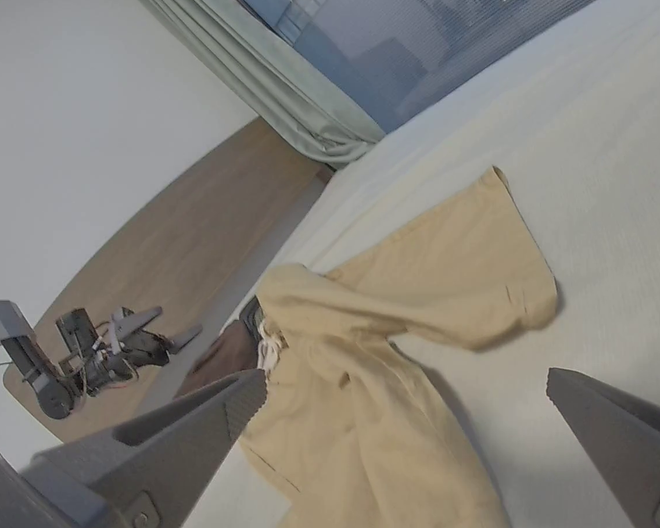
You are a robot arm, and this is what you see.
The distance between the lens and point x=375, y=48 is 103.3 cm.
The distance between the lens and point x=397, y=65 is 104.4 cm.
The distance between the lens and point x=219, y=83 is 129.0 cm.
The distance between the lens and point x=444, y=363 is 21.0 cm.
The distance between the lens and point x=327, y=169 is 140.6 cm.
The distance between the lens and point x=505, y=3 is 67.5 cm.
